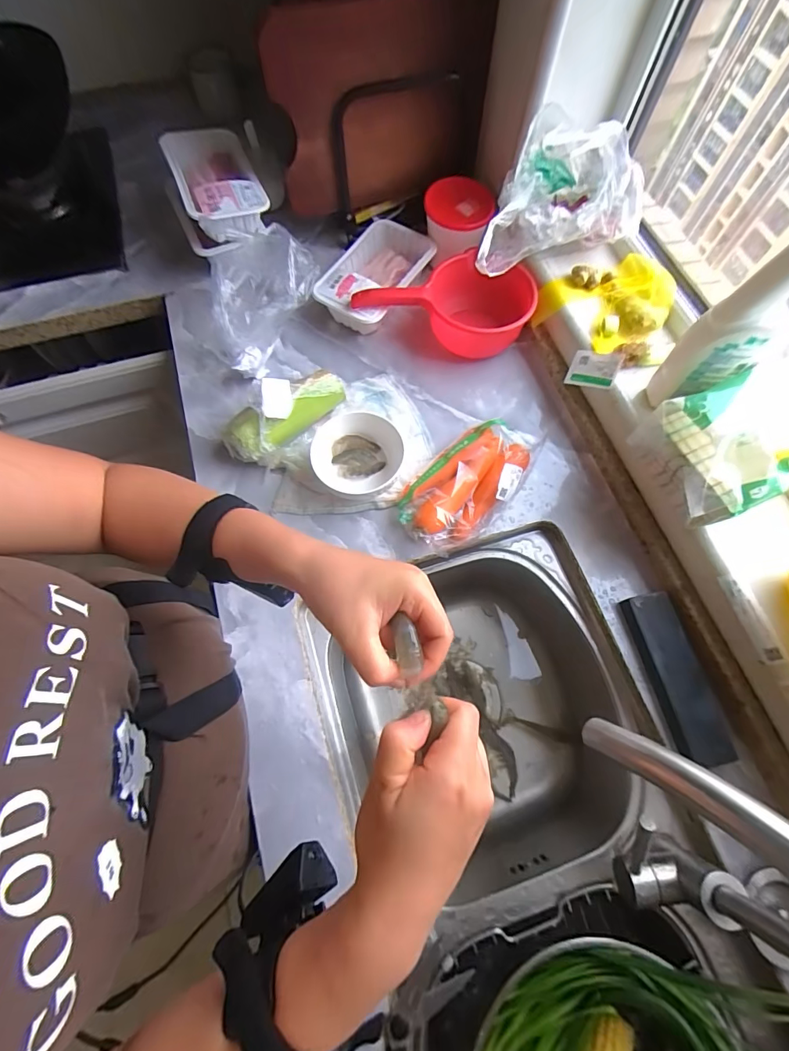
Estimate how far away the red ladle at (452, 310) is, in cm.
71.2
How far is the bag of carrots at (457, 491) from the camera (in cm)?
61.1
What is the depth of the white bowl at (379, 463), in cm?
63.3
